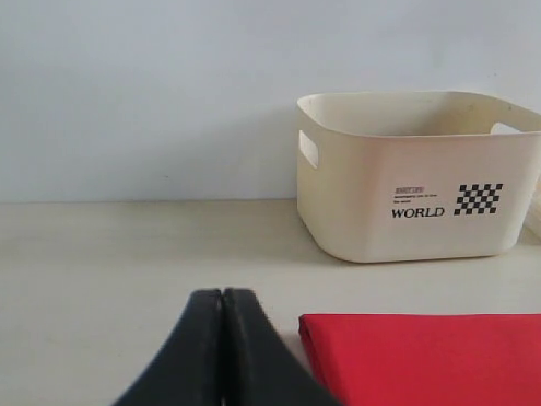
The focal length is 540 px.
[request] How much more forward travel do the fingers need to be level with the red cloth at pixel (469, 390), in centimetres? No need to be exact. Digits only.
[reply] 21
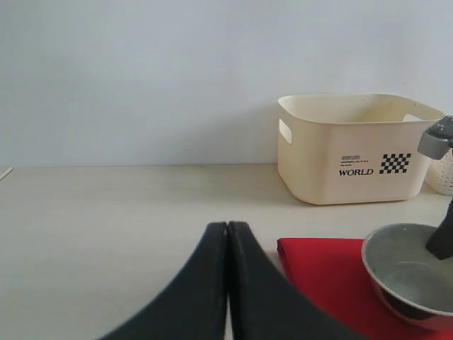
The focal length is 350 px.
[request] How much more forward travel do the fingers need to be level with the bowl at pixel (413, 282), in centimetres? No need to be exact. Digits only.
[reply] 22
